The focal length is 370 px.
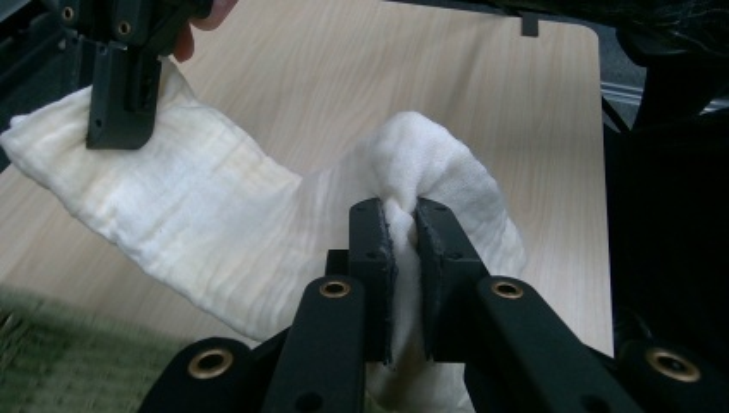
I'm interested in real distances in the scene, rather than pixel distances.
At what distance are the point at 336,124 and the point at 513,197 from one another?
0.652 ft

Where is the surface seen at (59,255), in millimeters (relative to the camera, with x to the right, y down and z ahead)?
(-280, 45, 339)

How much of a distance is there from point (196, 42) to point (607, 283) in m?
0.552

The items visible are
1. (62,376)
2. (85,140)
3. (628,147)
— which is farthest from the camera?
(628,147)

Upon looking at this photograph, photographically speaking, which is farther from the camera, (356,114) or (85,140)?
(356,114)

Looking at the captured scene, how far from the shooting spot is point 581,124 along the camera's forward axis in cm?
39.7

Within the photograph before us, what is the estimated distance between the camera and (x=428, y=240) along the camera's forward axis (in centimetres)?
8.7

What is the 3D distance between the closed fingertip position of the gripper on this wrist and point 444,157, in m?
0.028

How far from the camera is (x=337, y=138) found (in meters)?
0.401

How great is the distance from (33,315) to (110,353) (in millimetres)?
63

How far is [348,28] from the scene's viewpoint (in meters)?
0.504

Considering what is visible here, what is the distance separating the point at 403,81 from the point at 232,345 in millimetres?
425

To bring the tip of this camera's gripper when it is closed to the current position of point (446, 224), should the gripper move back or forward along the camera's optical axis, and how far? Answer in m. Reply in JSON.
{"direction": "back", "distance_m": 0.021}

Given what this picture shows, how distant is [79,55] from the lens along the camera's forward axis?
5.70 inches

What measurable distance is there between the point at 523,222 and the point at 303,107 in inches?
10.43

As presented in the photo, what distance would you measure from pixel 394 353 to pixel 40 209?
43.1cm

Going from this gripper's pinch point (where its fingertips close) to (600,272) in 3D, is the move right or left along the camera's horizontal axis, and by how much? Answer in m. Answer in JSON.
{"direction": "right", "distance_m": 0.190}

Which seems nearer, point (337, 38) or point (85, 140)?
point (85, 140)

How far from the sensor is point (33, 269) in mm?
333

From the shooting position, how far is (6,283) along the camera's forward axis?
32.7 cm

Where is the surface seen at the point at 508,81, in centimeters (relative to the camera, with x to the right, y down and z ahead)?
(16.8, -14.6, 43.5)

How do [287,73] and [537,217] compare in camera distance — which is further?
[287,73]

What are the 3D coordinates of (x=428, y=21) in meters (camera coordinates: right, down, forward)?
(0.087, -0.251, 0.503)

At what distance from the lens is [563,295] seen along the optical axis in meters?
0.304

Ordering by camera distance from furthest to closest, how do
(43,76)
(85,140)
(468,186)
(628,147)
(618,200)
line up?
1. (43,76)
2. (628,147)
3. (618,200)
4. (85,140)
5. (468,186)

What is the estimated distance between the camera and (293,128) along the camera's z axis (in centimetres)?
41.2

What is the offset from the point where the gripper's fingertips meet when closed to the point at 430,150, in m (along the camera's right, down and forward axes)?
(0.011, -0.025, 0.004)
